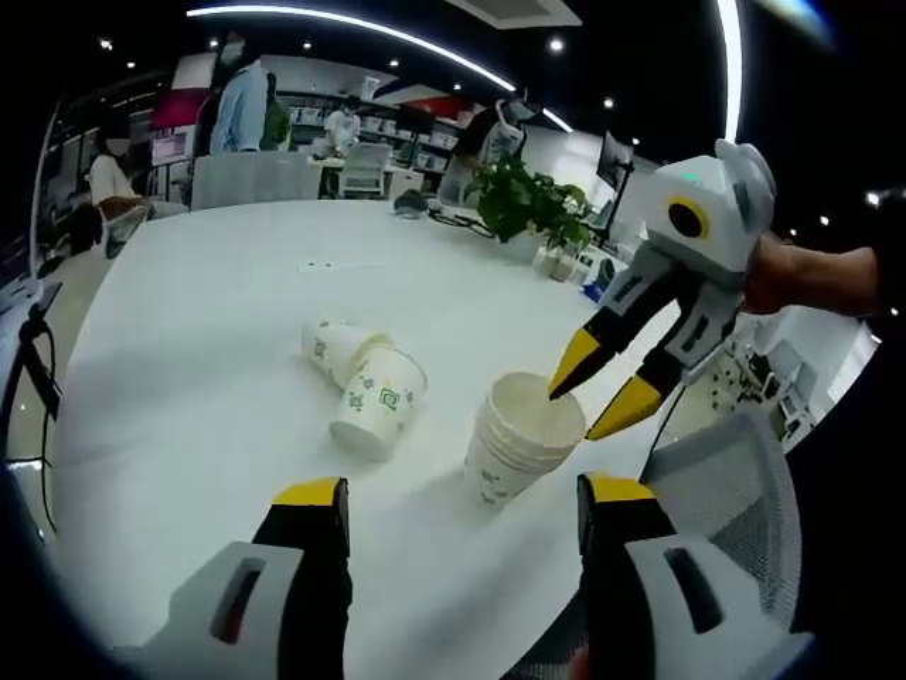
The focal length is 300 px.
If the camera's near clipping plane were pushed steadily outward, which of the paper cup @ (382, 397) or the potted plant @ (520, 201) would get clipped first?
The paper cup
If an outpainting tool extended the scene outward past the potted plant @ (520, 201), away from the paper cup @ (382, 397), which border would grow, right or left?
Right
If I drag the potted plant @ (520, 201) straight away from the paper cup @ (382, 397), which way does it move in the image, right or left?
Right
Would the potted plant @ (520, 201) need a longer hook than the paper cup @ (382, 397) to pull it in to the camera?
Yes
